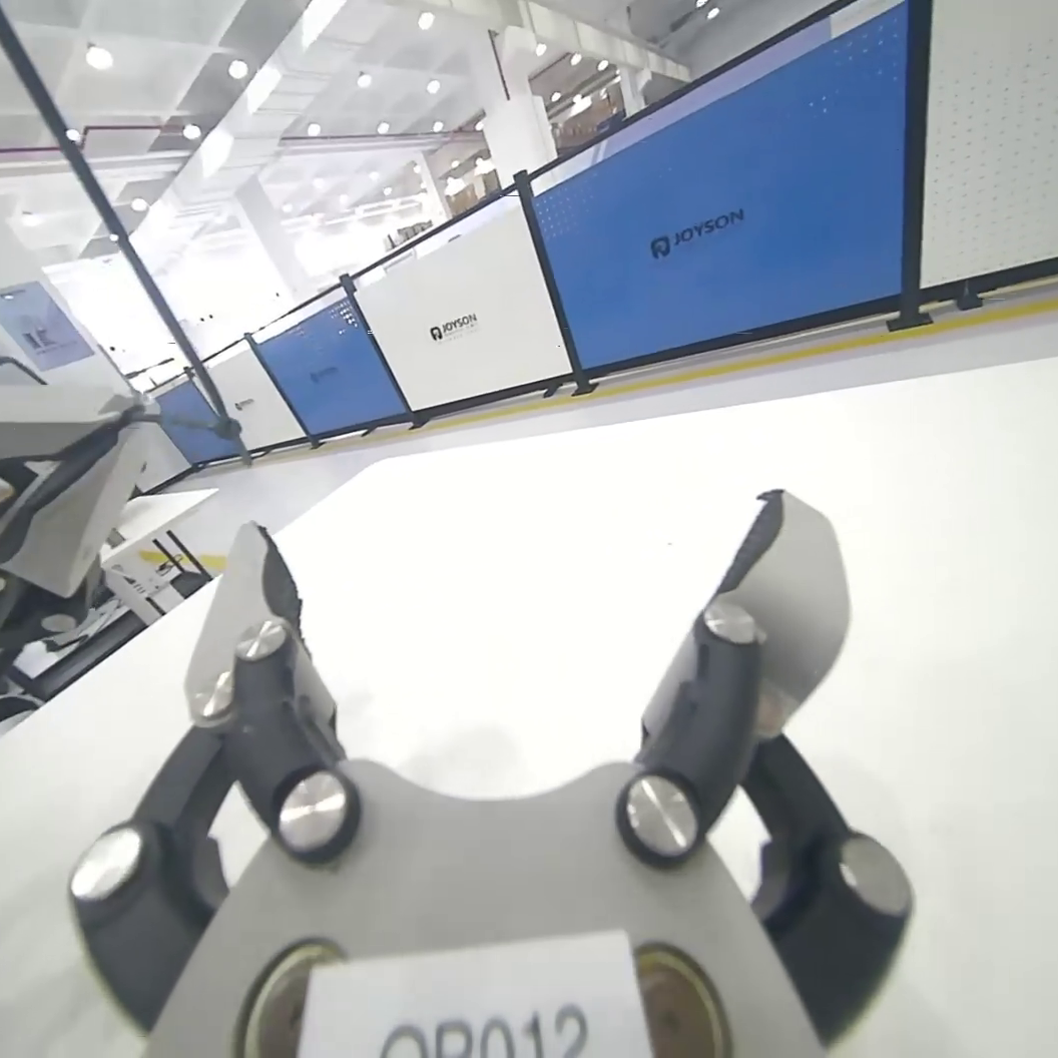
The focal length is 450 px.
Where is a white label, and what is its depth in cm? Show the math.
Position in the image: (564, 997)
Endpoints: (308, 994), (639, 994)
Size in the image = 639 − 308 = 331 px
Actual size ≈ 3.3 cm
Distance from the camera = focal length × actual size ÷ size in the image = 450 × 3.3 ÷ 331 = 4.5 cm
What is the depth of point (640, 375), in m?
2.003
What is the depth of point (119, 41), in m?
3.014
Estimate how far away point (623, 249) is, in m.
1.821
